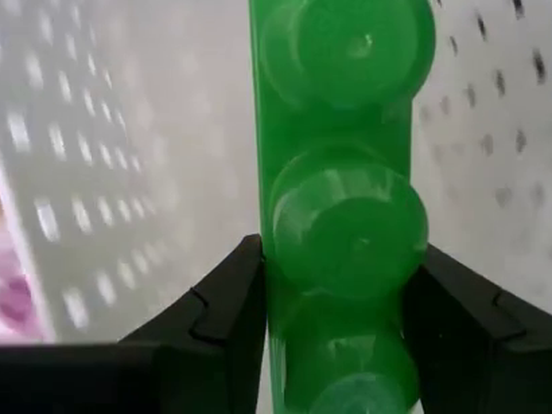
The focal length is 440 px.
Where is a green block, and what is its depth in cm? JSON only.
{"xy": [341, 18], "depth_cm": 6.7}
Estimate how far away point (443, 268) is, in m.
0.085
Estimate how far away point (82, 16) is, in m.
0.185
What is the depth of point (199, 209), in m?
0.201
